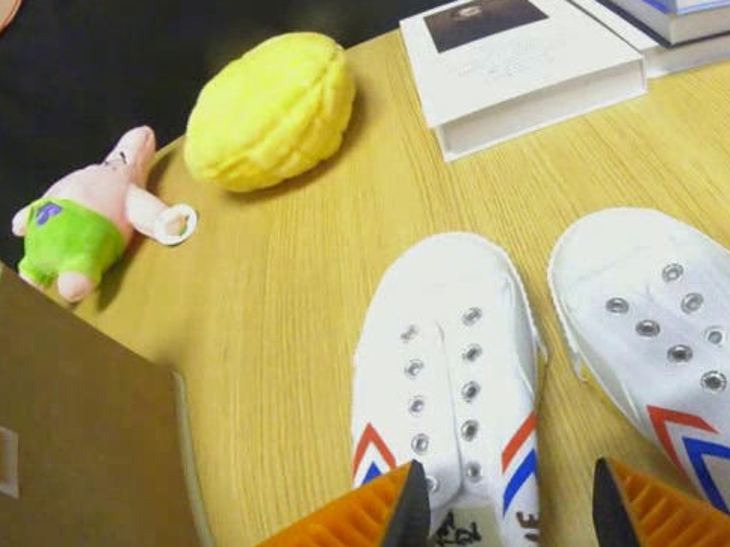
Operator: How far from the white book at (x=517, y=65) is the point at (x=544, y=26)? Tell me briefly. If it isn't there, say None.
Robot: 3.1 inches or so.
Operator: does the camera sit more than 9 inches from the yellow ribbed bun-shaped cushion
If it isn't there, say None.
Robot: yep
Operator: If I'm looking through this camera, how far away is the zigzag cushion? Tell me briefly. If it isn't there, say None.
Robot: None
